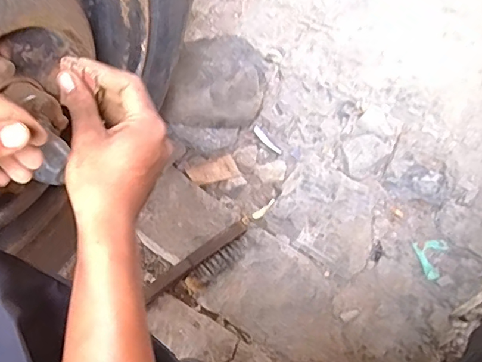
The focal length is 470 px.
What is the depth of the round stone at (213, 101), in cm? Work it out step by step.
Edge pixels: (214, 37), (213, 151)
True span ≈ 22.6 cm
Span in pixels = √((214 − 213)² + (151 − 37)²) = 114 px
Depth = focal length × true span / span in pixels = 470 × 22.6 / 114 = 93.2 cm
